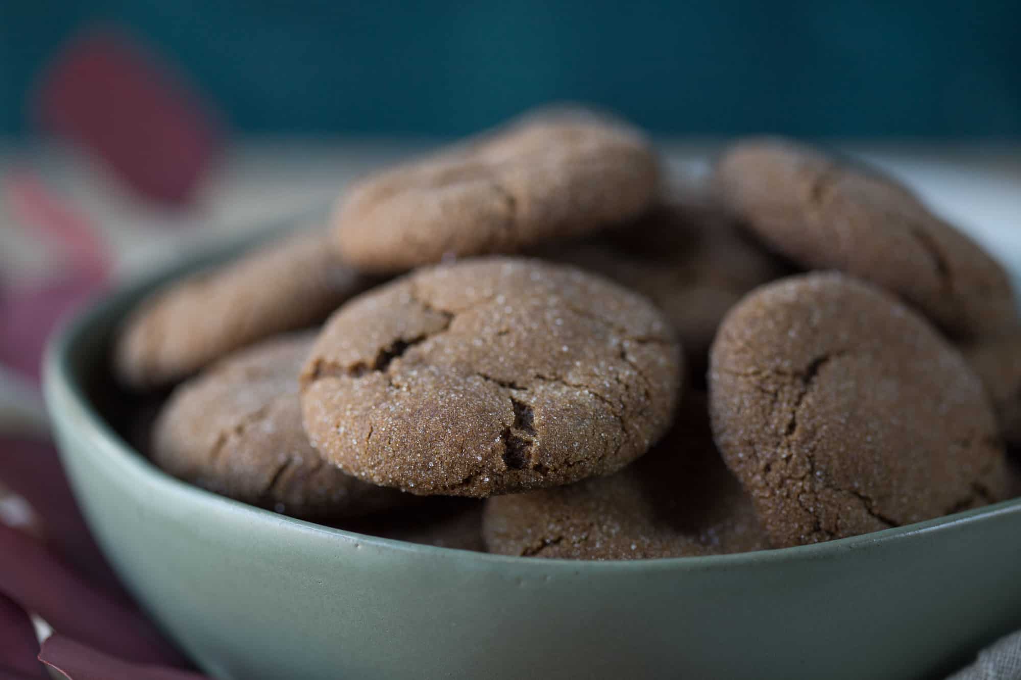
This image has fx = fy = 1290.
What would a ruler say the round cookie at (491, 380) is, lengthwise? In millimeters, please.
64 mm
